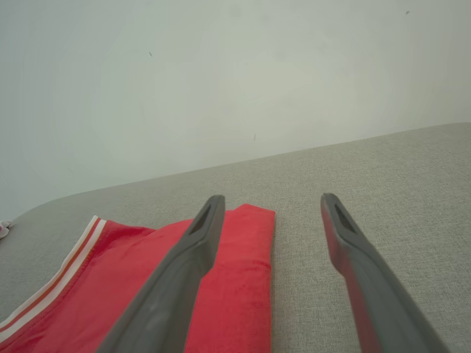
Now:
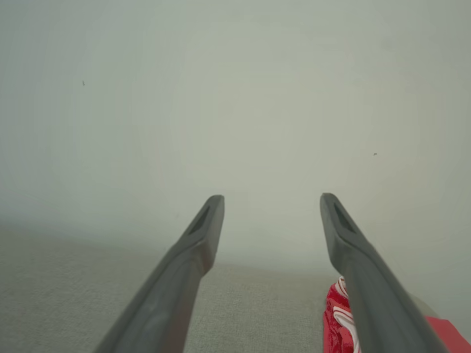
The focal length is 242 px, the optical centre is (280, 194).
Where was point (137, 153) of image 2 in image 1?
[207, 94]
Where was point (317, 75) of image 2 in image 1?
out of view
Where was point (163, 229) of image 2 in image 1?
[247, 151]
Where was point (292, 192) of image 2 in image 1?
[341, 77]
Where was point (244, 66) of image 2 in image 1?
out of view
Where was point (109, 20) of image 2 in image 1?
out of view
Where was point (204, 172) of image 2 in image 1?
[263, 89]
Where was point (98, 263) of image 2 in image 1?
[220, 167]
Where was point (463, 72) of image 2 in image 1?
out of view
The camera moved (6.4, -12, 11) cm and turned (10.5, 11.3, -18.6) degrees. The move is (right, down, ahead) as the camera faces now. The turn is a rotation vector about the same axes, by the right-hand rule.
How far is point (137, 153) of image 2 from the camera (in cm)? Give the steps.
Match in image 1: (207, 94)
Lens distortion: small
Without the rotation = (207, 94) rotated by (-10.5, -11.3, 18.6) degrees = (189, 112)
Shift in x = 189 − 137 = 52 px
Pixels from centre = 189 − 280 = -91 px
Depth = (focal length × move right − pixels from centre × move ahead) ÷ shift = (242 × 6.4 − (-91) × 11) ÷ 52 = (1548.8 − (-1001)) ÷ 52 = 2549.8 ÷ 52 = 49.0 cm
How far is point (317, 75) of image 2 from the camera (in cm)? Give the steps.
Match in image 1: out of view, so can't triangulate
Depth ≈ 44.0 cm
